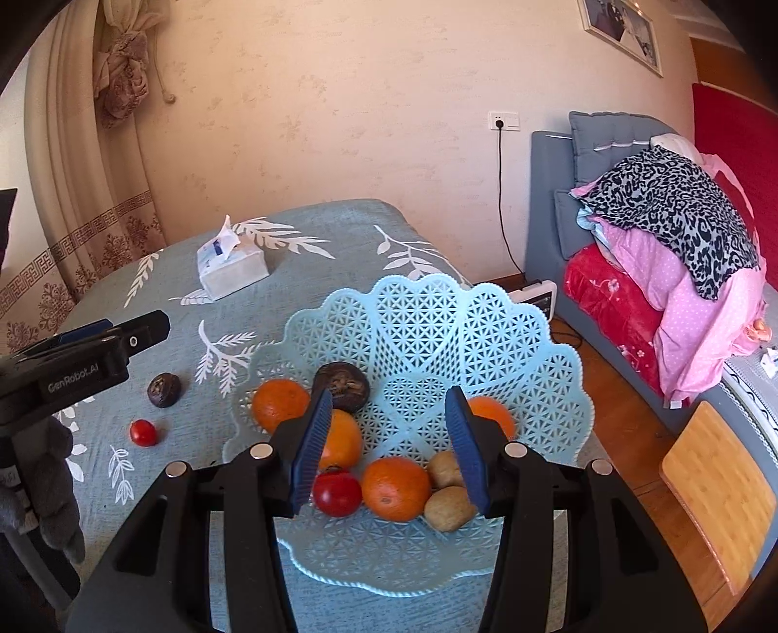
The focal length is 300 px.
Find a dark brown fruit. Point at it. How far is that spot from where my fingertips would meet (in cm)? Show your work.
Where the fingertips would meet: pixel (387, 402), depth ≈ 12.9 cm
Dark brown fruit: pixel (346, 383), depth ≈ 20.3 cm
Ahead = object depth − fingertip depth = 20.3 − 12.9 = 7.4 cm
Right of the fingertips ≈ -2.7 cm
Down from the fingertips ≈ 0.8 cm
Distance = √(ahead² + right² + down²) = √(7.4² + (-2.7)² + 0.8²) = 7.9 cm
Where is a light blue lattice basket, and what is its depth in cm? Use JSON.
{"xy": [422, 337], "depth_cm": 24.3}
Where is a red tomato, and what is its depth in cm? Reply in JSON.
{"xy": [336, 489], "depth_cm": 14.3}
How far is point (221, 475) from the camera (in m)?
0.068
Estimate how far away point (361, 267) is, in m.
0.387
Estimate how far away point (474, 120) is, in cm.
106.1
